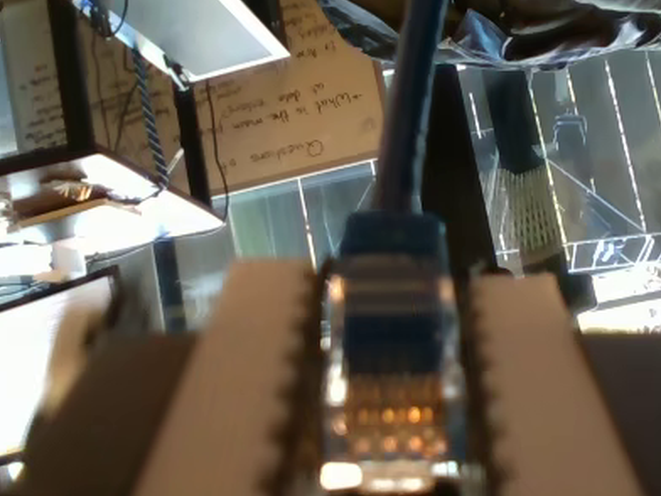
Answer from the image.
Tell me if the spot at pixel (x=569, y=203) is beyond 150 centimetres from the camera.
yes
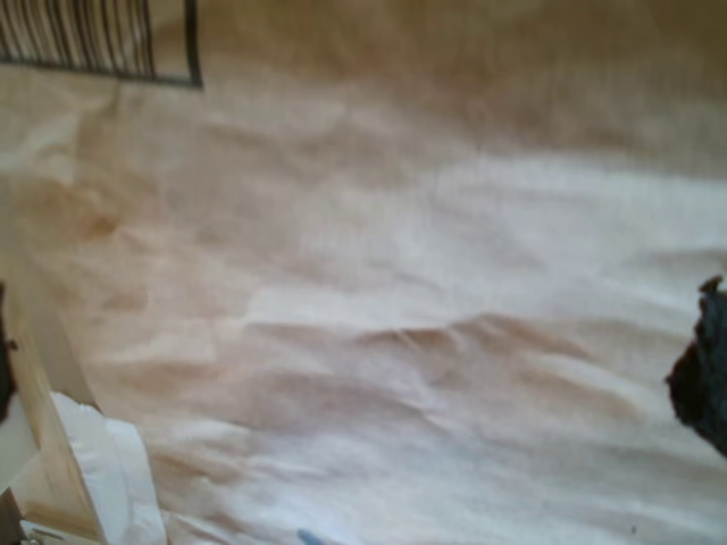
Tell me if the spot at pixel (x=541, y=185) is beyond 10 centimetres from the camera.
yes
